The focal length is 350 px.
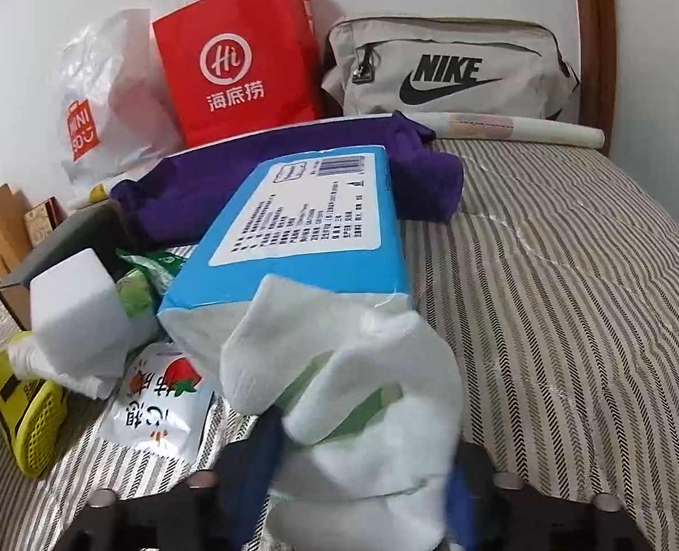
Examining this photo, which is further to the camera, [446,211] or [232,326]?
[446,211]

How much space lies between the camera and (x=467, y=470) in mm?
77

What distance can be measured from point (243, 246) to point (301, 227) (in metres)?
0.024

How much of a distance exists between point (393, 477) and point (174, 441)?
103 mm

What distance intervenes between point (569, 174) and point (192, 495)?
0.403 metres

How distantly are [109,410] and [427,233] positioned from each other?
0.744ft

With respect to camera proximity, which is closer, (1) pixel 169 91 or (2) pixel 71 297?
(2) pixel 71 297

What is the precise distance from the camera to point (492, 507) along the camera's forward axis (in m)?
0.062

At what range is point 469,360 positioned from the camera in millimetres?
144

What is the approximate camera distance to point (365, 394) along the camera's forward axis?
90 millimetres

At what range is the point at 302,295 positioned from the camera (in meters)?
0.097

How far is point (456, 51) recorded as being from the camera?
381 millimetres

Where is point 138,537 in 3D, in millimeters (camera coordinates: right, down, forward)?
(-48, 57, 53)

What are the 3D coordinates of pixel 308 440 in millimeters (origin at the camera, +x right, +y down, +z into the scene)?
(-9, 47, 92)

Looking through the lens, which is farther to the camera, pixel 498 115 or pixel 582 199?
pixel 498 115

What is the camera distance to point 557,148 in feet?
1.229

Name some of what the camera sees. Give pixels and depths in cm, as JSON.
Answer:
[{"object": "red paper bag", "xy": [235, 69], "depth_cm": 44.8}, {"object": "blue tissue pack", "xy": [303, 222], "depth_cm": 13.9}, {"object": "grey Nike bag", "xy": [450, 69], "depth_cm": 38.9}, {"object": "purple cloth", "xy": [215, 176], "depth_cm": 41.1}, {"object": "strawberry snack packet", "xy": [161, 403], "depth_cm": 14.6}]

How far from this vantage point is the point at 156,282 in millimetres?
202
